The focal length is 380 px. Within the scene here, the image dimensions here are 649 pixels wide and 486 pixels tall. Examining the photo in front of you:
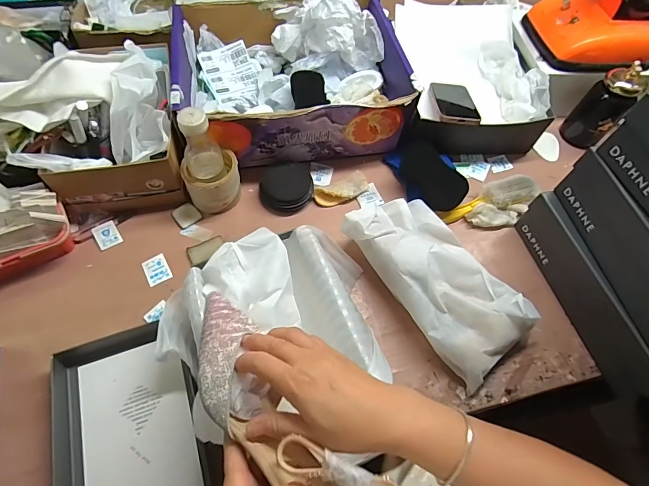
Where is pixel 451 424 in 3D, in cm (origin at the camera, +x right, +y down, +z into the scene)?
(10.1, 14.5, 31.8)

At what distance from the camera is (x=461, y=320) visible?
54.1 centimetres

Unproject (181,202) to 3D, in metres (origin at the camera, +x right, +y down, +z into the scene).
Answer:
(-0.246, -0.069, 0.647)

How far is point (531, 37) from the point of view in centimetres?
75.6

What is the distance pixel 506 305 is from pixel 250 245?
14.01 inches

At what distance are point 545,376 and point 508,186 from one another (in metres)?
0.307

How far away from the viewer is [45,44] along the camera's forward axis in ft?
2.202

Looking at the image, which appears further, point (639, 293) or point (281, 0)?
point (281, 0)

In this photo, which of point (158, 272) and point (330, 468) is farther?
point (158, 272)

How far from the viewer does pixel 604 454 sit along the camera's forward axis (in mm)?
942

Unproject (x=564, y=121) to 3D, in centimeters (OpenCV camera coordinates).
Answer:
(49.6, -25.3, 79.2)

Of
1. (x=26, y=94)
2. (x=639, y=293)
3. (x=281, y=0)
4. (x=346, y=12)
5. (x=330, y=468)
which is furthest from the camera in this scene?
(x=281, y=0)

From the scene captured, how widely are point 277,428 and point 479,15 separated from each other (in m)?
0.846

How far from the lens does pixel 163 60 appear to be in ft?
2.299

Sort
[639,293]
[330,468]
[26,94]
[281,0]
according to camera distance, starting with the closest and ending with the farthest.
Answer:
1. [330,468]
2. [639,293]
3. [26,94]
4. [281,0]

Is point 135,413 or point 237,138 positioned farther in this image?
point 237,138

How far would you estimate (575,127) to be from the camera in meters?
0.774

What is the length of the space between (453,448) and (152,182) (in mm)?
541

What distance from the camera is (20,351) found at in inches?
21.23

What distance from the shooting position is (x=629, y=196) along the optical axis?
0.483 metres

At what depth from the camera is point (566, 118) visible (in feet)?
2.590

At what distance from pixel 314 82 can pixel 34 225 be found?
49.8 cm

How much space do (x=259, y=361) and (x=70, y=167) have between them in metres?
0.441
